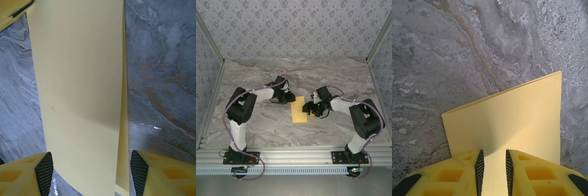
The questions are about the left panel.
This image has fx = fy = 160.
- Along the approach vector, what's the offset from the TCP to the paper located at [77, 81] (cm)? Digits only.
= 4.3
